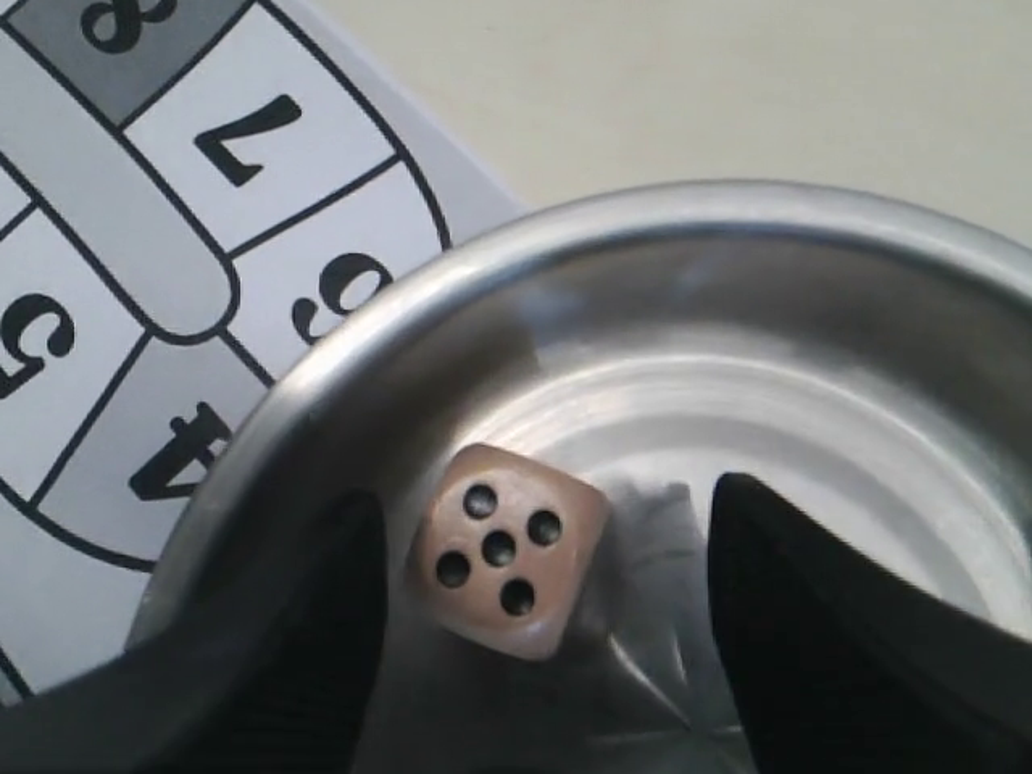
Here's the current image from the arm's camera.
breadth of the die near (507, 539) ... 1.1 inches.
